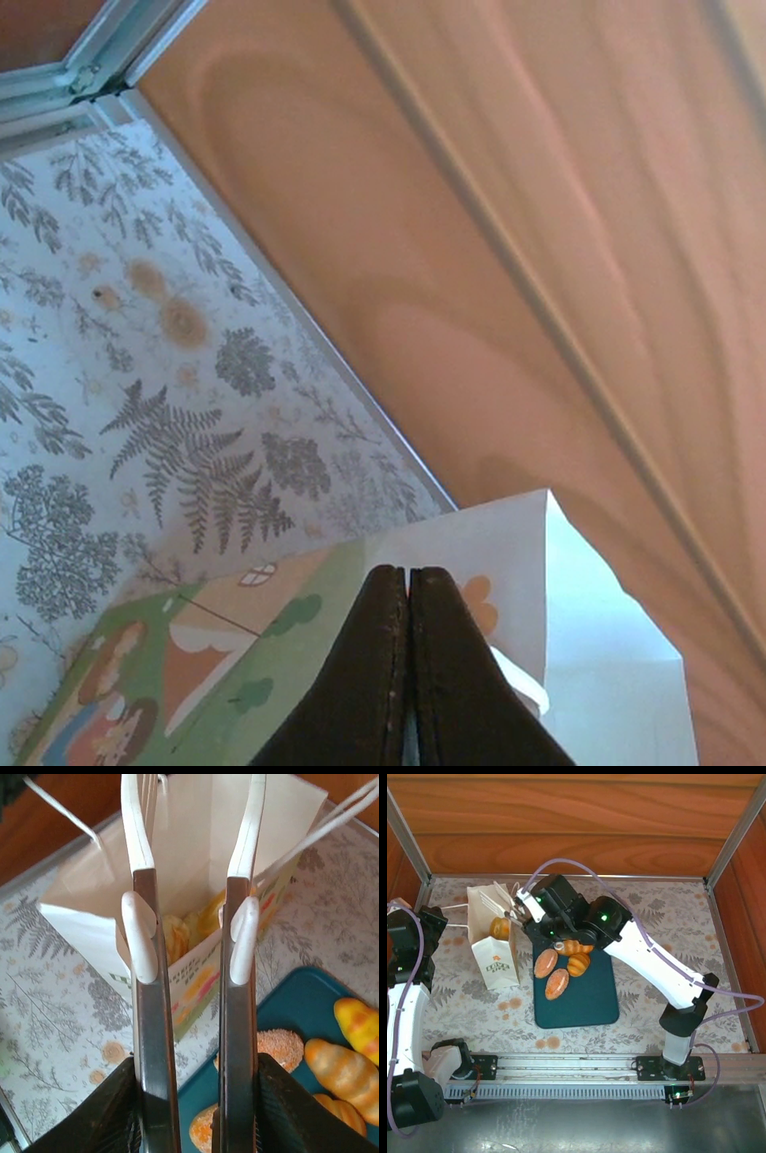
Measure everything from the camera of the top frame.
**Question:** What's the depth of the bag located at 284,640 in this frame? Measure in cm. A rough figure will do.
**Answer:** 21 cm.

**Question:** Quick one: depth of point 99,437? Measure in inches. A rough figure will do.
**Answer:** 15 in.

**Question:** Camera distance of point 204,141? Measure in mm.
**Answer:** 551 mm.

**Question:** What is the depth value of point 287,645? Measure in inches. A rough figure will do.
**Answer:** 8 in.

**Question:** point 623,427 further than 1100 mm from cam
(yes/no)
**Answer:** No.

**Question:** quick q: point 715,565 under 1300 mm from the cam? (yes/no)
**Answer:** Yes.

